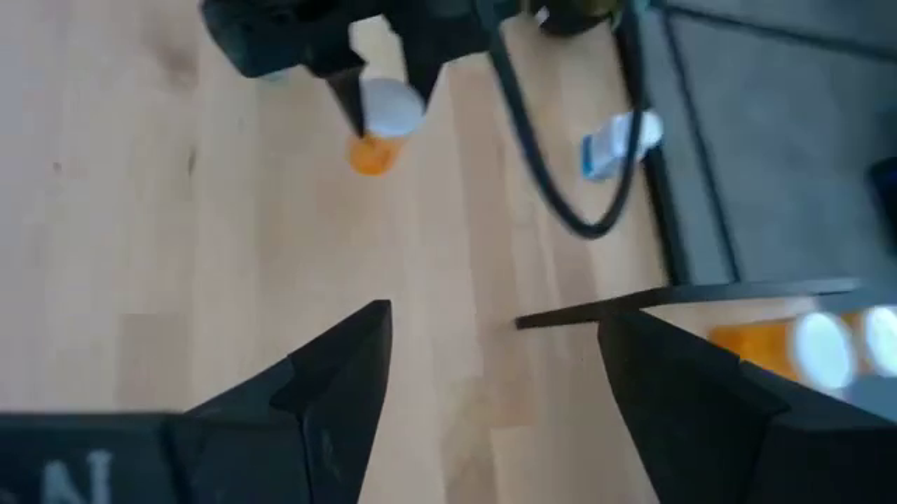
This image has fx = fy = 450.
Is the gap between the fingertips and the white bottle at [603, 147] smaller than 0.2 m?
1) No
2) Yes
1)
